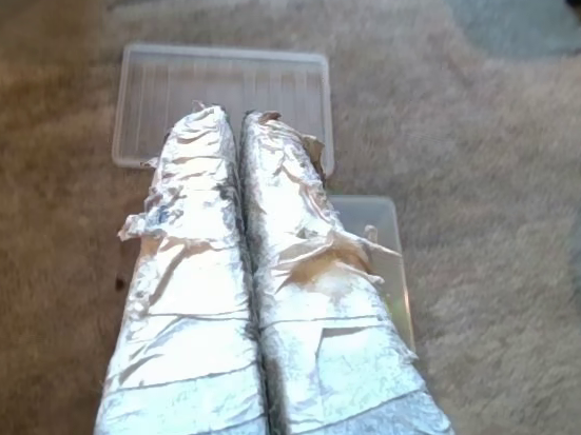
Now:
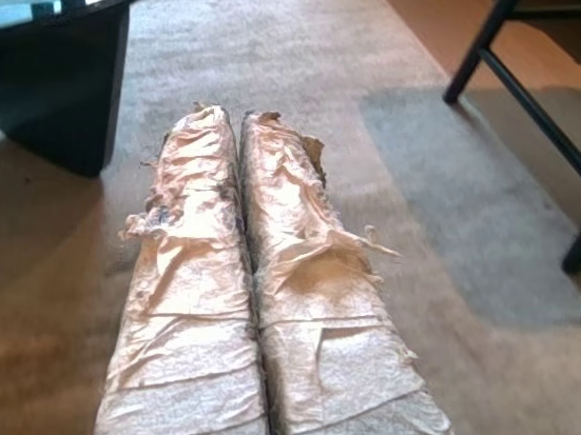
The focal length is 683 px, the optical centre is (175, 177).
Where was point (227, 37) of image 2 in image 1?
out of view
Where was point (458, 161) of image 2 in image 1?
out of view
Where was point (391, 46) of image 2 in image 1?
out of view
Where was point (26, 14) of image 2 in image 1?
out of view
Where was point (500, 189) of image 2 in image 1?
out of view
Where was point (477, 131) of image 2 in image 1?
out of view
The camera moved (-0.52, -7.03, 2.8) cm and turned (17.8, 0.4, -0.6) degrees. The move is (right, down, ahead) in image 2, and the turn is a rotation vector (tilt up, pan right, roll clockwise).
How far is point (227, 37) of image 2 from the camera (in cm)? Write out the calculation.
In image 1: out of view, so can't triangulate
Depth by eye: about 140.8 cm
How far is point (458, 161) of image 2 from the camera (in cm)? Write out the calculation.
In image 1: out of view, so can't triangulate
Depth by eye: about 114.7 cm
